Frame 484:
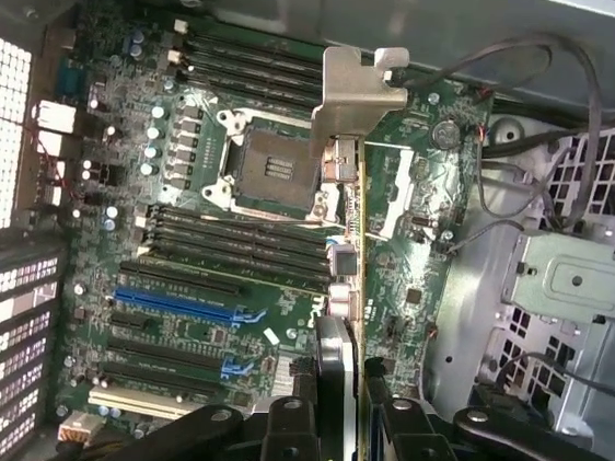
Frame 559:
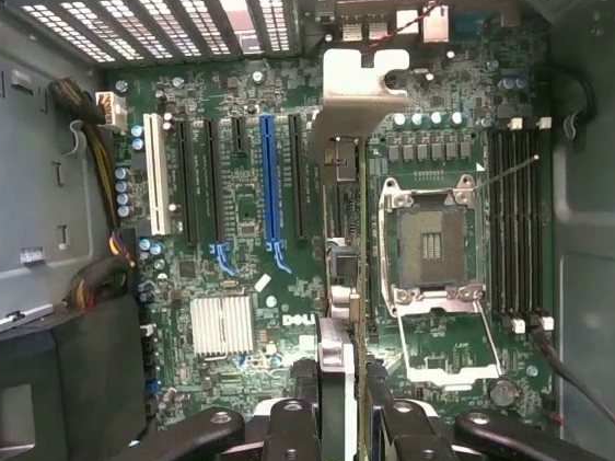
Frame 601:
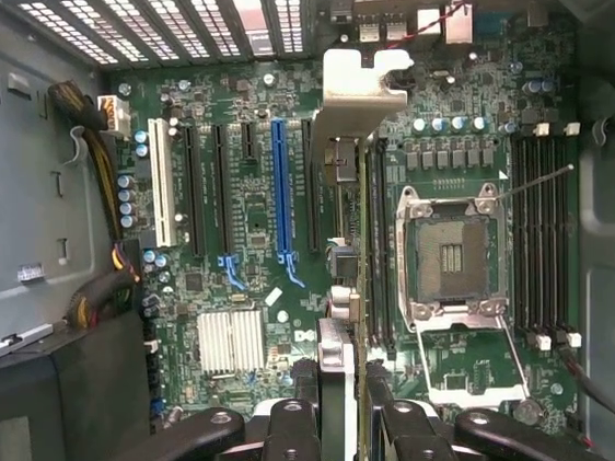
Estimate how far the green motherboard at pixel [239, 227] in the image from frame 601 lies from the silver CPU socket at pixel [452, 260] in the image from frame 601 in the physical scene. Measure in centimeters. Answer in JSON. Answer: {"answer_cm": 15.1}
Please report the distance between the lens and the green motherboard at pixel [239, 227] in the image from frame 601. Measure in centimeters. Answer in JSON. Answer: {"answer_cm": 30.3}
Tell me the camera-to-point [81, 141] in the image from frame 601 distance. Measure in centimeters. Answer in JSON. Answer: {"answer_cm": 26.1}
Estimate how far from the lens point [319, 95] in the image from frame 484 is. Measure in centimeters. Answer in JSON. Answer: {"answer_cm": 31.0}
